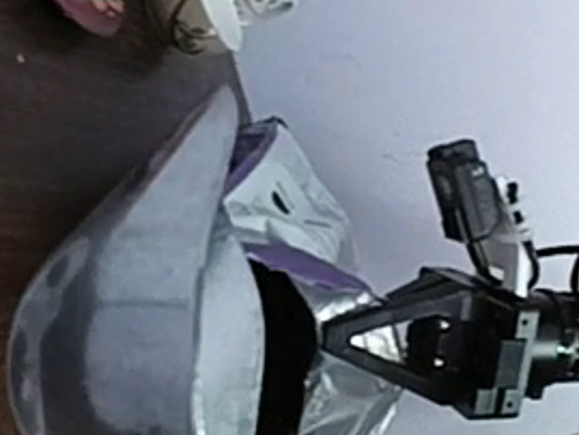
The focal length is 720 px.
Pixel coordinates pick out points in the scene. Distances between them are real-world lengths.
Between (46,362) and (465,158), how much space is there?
1.037ft

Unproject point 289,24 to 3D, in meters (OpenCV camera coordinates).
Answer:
(0.002, -0.267, 0.983)

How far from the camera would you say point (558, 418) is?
90.5 cm

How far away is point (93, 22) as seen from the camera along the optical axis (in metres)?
0.52

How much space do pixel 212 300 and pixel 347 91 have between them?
88.6 centimetres

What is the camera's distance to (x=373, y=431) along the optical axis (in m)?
0.40

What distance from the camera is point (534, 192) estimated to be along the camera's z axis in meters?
0.91

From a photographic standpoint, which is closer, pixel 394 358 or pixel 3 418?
pixel 3 418

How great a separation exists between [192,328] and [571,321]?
35.8cm

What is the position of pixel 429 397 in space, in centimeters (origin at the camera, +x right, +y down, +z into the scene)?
(7.7, 9.8, 38.6)

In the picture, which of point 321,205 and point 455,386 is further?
point 321,205

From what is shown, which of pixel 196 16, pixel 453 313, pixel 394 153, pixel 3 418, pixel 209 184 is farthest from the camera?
pixel 394 153

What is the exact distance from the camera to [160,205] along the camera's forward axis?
0.365ft

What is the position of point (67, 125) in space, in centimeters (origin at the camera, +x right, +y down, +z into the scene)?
(-14.8, -6.1, 46.7)

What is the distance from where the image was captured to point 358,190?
95.9 centimetres

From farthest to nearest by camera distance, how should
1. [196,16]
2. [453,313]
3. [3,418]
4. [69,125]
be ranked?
[196,16] → [69,125] → [453,313] → [3,418]

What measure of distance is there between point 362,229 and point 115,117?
19.07 inches

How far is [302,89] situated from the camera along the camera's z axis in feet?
3.21

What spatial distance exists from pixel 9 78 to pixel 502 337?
320mm

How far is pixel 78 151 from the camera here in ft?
1.55

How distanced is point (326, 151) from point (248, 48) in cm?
18.4

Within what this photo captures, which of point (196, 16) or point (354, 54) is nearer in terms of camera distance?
point (196, 16)

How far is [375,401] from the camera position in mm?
402
